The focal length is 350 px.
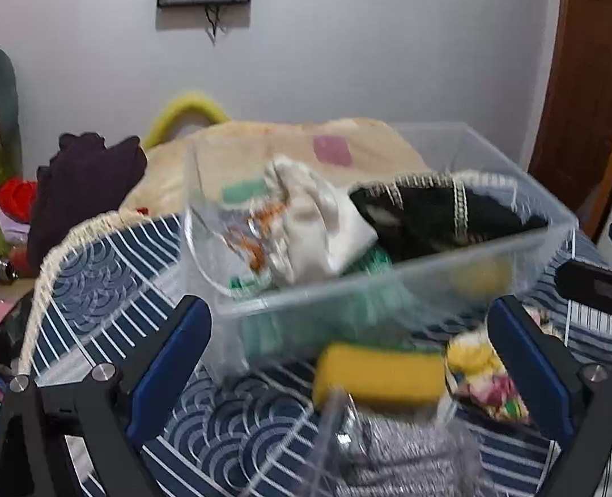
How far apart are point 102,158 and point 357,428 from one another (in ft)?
2.608

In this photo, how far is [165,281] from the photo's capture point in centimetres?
24.8

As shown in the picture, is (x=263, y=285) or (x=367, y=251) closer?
(x=263, y=285)

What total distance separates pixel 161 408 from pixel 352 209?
169 mm

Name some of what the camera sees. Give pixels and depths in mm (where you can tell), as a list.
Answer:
- wooden wardrobe [599,63]: 1237 mm
- beige blanket [265,153]
- clear plastic bin [520,255]
- yellow sponge [378,374]: 163 mm
- white cloth [310,227]: 172 mm
- black patterned cloth [441,210]: 204 mm

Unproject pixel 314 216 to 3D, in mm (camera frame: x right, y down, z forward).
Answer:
(4, -16, 174)

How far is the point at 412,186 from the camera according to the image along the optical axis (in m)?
0.217

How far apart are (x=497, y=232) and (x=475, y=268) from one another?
35 millimetres

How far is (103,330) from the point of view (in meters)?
0.212

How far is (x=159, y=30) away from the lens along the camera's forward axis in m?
1.167

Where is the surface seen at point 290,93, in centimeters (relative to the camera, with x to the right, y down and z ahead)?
(-8.5, -70.7, 149.0)

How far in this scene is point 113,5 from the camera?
1036mm

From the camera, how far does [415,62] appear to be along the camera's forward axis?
5.015 ft

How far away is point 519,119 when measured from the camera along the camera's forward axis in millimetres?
1904

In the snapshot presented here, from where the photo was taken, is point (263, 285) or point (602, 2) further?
point (602, 2)

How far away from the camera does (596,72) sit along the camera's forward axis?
128.4 centimetres

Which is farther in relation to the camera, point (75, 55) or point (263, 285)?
point (75, 55)

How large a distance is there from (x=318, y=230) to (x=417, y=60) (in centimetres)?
173.7
